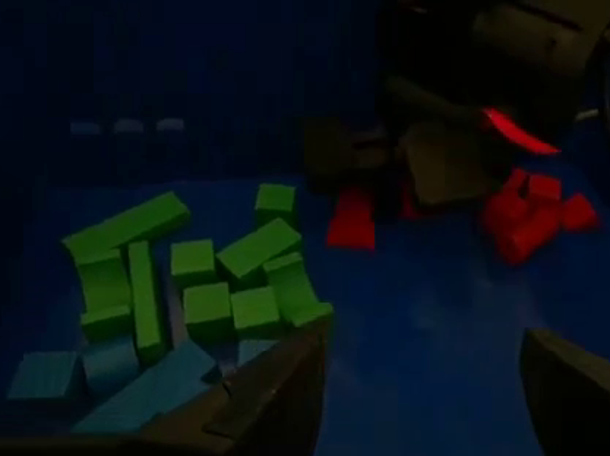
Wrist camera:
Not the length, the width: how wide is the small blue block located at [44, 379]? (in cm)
3.3 cm

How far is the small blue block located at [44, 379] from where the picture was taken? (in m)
0.271 m

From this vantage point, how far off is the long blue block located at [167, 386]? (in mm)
286 mm

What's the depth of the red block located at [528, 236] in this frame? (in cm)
40.3 cm

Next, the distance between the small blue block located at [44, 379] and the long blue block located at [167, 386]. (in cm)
6.8 cm

